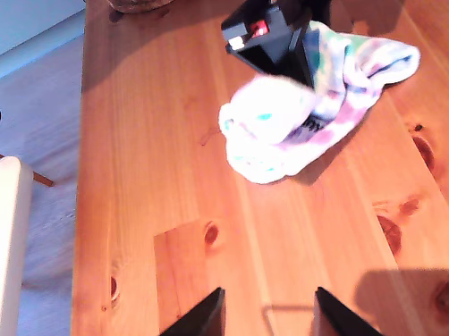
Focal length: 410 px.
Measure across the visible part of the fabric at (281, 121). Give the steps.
Real span ≈ 16.7 cm
Endpoints: (232, 167), (373, 37)
Span in the image = √((373 − 232)² + (167 − 37)²) = 192 px
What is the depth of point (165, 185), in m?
0.39
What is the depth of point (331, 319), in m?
0.11
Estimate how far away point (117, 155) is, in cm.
43.3
